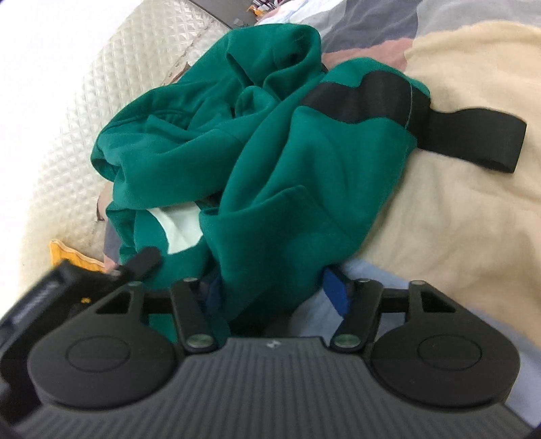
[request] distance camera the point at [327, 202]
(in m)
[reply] 0.132 meters.
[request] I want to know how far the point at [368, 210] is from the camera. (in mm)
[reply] Looks like 130 millimeters.
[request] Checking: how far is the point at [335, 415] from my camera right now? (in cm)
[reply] About 3.4 centimeters from the camera.
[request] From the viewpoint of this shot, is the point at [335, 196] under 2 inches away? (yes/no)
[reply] No.
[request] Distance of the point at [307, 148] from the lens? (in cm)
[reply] Close to 13.5 centimeters.
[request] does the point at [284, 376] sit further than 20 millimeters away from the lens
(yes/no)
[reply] Yes.
